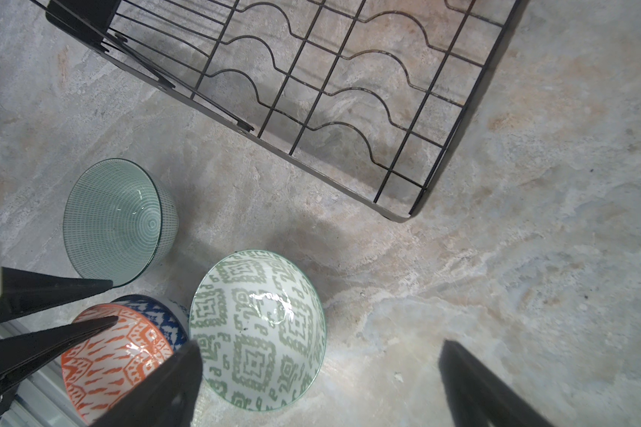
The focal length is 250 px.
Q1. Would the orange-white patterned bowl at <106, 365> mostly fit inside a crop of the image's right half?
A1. no

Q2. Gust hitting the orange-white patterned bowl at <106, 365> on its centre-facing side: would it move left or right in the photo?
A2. left

